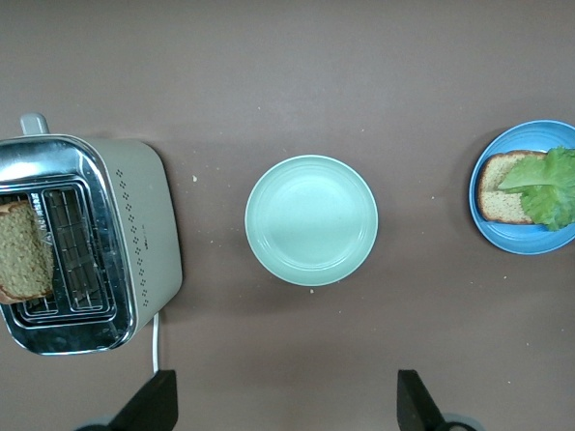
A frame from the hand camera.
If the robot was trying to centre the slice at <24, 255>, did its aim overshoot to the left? No.
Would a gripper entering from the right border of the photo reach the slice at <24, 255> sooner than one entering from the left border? No.
